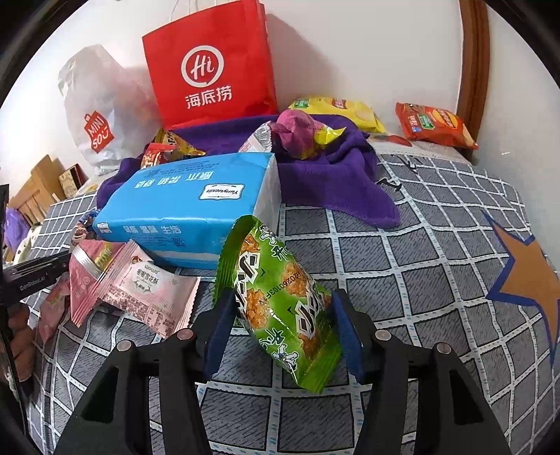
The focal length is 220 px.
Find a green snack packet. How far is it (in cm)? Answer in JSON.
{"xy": [282, 303], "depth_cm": 9.4}
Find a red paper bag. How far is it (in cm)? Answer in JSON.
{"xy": [209, 60], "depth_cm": 25.8}
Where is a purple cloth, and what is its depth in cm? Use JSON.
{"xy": [337, 180], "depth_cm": 17.8}
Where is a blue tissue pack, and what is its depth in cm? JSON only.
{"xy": [179, 210], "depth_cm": 12.2}
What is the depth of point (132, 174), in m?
0.259
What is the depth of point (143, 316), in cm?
11.6
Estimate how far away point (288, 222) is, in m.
0.187
